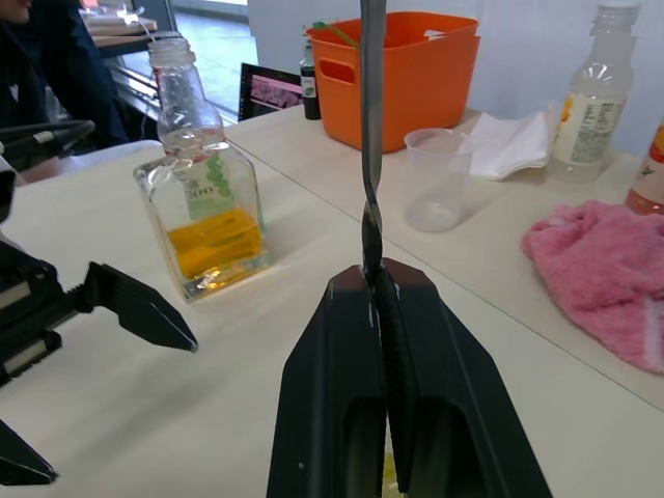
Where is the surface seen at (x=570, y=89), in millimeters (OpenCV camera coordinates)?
(284, -184, 475)

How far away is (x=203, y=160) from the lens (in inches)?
12.66

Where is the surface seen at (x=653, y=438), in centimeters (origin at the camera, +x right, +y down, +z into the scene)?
(20.0, 11.9, 24.9)

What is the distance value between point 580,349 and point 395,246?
18.4cm

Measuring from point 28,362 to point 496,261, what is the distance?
1.191 ft

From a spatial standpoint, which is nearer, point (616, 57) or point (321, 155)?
point (616, 57)

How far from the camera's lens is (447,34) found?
1.793ft

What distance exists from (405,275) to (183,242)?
0.946 feet

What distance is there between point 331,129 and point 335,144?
25 mm

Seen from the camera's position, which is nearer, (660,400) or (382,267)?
(382,267)

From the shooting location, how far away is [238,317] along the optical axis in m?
0.347

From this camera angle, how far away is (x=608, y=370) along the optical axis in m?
0.287

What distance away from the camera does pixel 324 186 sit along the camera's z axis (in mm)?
525

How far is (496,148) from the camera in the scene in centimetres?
56.5

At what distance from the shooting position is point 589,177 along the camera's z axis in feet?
1.650

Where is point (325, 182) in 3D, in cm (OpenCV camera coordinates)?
(-0.5, -8.3, 53.3)

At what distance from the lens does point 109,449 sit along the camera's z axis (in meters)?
0.257

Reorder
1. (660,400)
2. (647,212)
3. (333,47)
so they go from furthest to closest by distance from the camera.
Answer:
(333,47) → (647,212) → (660,400)

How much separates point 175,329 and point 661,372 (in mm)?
323

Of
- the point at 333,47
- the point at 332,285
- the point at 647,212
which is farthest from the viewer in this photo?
the point at 333,47

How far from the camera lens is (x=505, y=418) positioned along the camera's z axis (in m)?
0.059

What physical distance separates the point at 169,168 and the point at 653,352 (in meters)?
0.377

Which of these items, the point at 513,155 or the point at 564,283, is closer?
the point at 564,283
